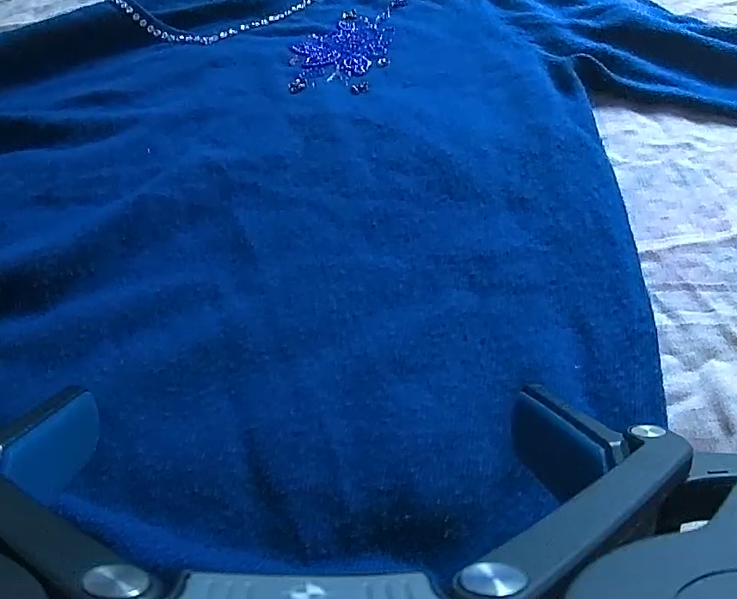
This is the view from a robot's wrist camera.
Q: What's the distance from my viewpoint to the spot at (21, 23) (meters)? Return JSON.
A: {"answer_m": 0.463}
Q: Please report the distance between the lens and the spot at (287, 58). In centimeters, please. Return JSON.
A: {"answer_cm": 34.5}
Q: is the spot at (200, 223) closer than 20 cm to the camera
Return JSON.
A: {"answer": false}
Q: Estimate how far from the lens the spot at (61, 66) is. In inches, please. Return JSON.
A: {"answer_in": 15.0}
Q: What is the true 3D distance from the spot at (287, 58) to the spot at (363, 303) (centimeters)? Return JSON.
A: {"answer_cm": 19.4}
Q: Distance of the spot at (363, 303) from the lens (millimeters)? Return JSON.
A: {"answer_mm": 216}
